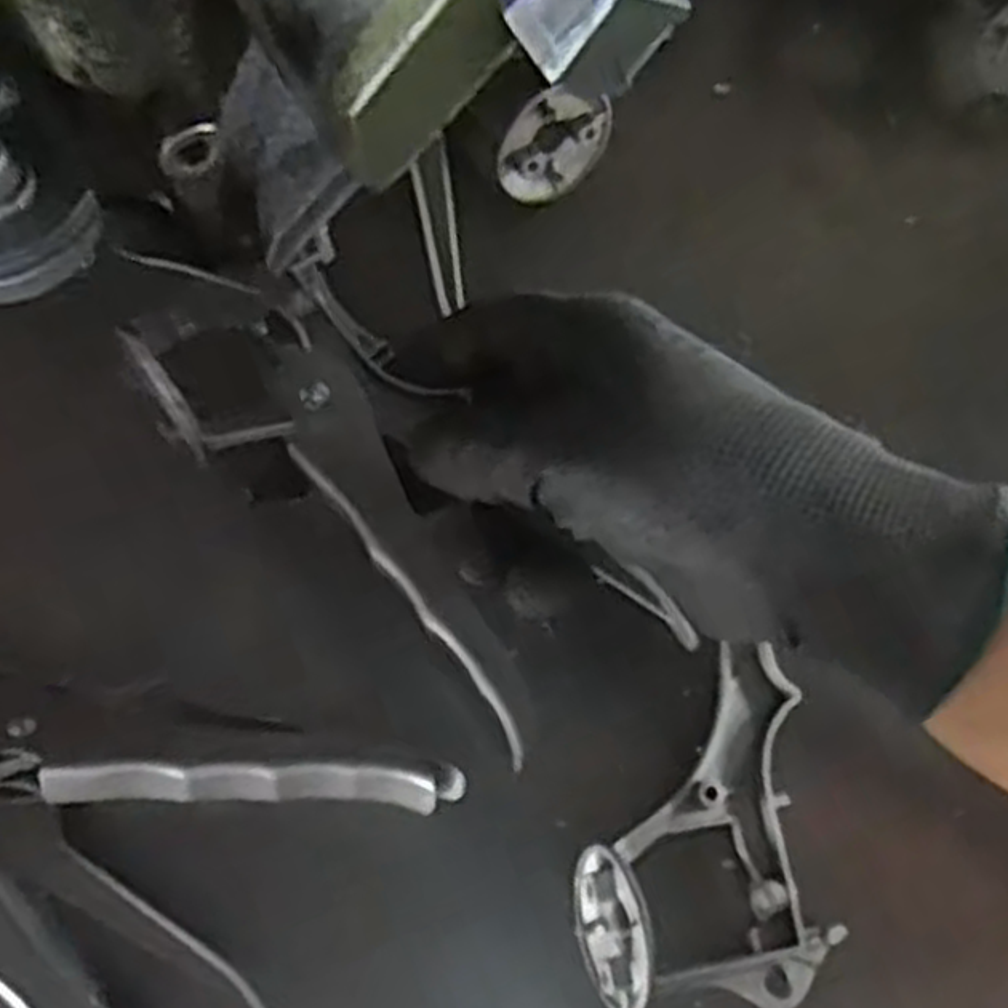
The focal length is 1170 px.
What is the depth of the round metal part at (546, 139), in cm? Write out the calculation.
Edges: (552, 87), (552, 202)
Real span ≈ 3.8 cm
Span in the image = 202 - 87 = 115 px
Distance from the camera = focal length × real span / span in the image = 1170 × 3.8 / 115 = 38.7 cm
